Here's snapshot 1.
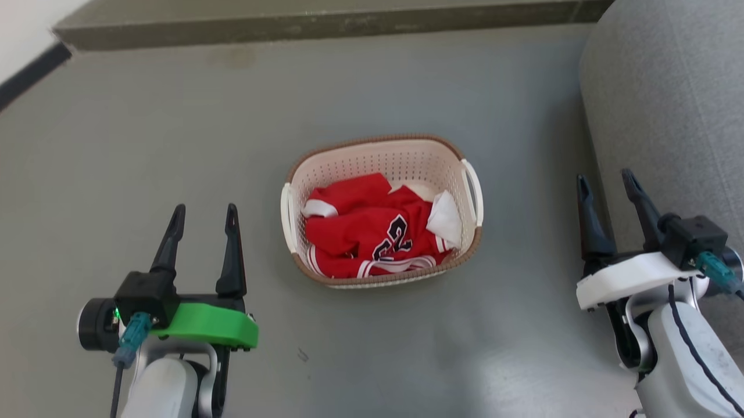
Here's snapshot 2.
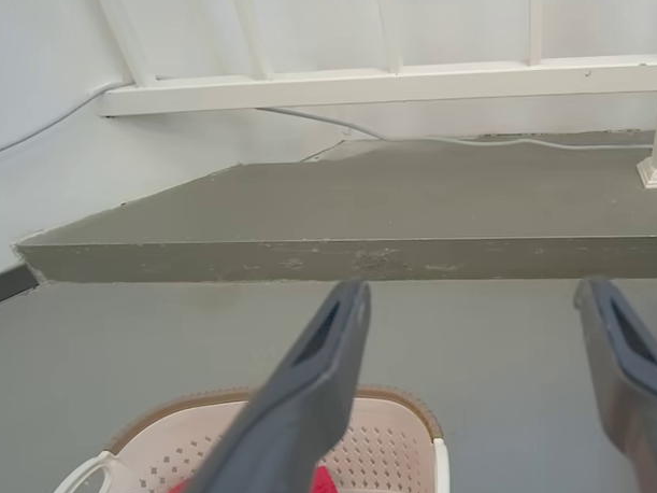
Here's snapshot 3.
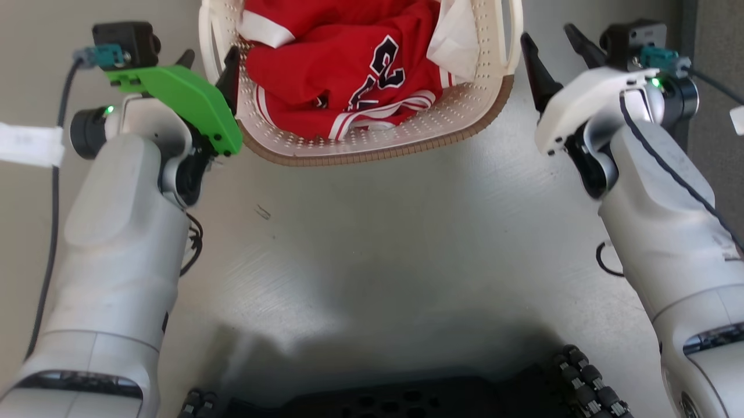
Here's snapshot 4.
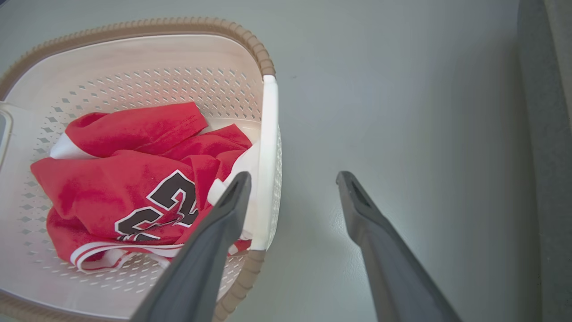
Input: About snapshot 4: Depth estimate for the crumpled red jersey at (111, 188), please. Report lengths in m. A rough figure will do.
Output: 0.20
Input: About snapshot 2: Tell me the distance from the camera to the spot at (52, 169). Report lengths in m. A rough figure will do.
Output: 0.94
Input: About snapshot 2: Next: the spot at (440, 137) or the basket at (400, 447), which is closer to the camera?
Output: basket at (400, 447)
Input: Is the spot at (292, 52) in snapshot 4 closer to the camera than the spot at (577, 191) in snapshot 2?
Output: Yes.
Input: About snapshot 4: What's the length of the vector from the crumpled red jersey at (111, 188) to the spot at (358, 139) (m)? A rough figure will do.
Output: 0.27
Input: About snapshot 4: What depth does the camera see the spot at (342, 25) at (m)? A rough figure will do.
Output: 0.31
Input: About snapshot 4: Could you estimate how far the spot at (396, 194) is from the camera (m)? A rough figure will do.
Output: 0.26
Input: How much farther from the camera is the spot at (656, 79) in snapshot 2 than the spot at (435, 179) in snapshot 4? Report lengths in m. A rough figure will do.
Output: 0.39
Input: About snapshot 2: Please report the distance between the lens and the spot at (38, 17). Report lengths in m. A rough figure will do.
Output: 0.84
